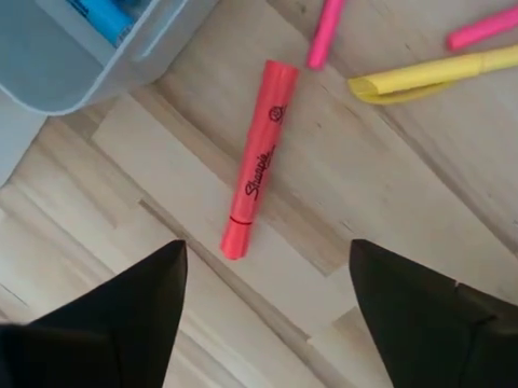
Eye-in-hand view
> Which side of the fingers is the red marker located at (278,79) on, and how far over?
right by 0.9 centimeters
> Which side of the fingers is the blue marker located at (111,22) on, and how far over?
left by 7.8 centimeters
> Which side of the fingers is the yellow marker located at (406,84) on, and how far over?
right by 7.4 centimeters
> Which side of the fingers is the pink marker located at (509,15) on, and how far over?
right by 11.7 centimeters
> If the end effector travels 15 centimeters straight along where it's pointed, does it stop short of the yellow marker located at (406,84)?
no
